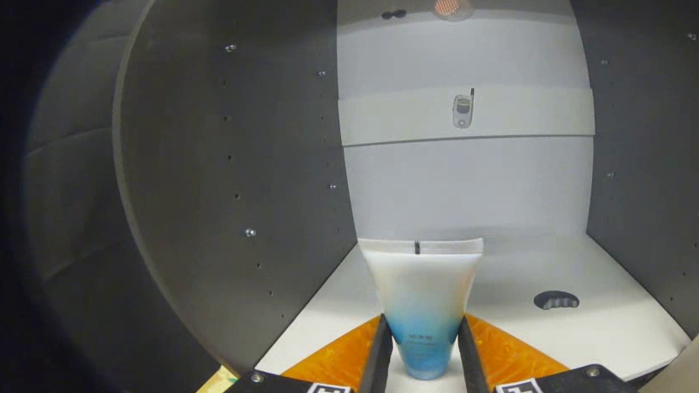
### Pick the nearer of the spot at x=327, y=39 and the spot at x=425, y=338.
the spot at x=425, y=338

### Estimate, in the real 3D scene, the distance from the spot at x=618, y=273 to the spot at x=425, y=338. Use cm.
24.3 cm

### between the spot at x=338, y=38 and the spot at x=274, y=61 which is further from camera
the spot at x=338, y=38

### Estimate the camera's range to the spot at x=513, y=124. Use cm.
27.5 cm

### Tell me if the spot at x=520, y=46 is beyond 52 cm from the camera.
no

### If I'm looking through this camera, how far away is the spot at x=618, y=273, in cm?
17.2 cm

